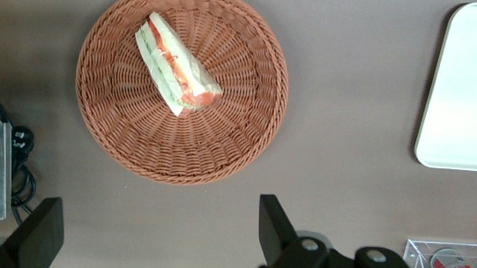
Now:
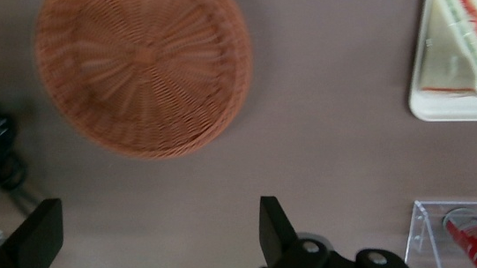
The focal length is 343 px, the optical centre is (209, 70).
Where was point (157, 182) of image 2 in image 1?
[170, 206]
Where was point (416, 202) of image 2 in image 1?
[409, 240]
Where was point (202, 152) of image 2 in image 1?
[220, 180]
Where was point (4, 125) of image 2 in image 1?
[24, 139]
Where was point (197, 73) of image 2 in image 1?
[229, 105]
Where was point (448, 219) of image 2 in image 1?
[436, 258]
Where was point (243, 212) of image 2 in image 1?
[250, 242]
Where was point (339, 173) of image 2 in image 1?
[345, 209]
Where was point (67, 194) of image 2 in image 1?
[74, 213]
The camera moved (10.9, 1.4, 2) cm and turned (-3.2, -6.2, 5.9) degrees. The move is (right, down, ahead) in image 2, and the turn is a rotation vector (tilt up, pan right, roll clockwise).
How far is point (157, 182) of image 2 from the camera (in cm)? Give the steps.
Match in image 1: (170, 206)
Lens distortion: small
With the camera's turn undone = (170, 206) rotated by (3.2, 6.2, -5.9) degrees = (220, 185)
Disparity in x = 220 - 157 = 63 px
Pixels from centre = 220 - 209 = 11 px
Depth = (focal length × move right - pixels from centre × move ahead) / disparity = (343 × 10.9 - 11 × 2) / 63 = (3738.7 - 22) / 63 = 3716.7 / 63 = 59.0 cm
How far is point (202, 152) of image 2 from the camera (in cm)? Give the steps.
Match in image 1: (220, 180)
Lens distortion: small
With the camera's turn undone = (220, 180) rotated by (3.2, 6.2, -5.9) degrees = (267, 157)
Disparity in x = 267 - 202 = 65 px
Pixels from centre = 267 - 209 = 58 px
Depth = (focal length × move right - pixels from centre × move ahead) / disparity = (343 × 10.9 - 58 × 2) / 65 = (3738.7 - 116) / 65 = 3622.7 / 65 = 55.7 cm
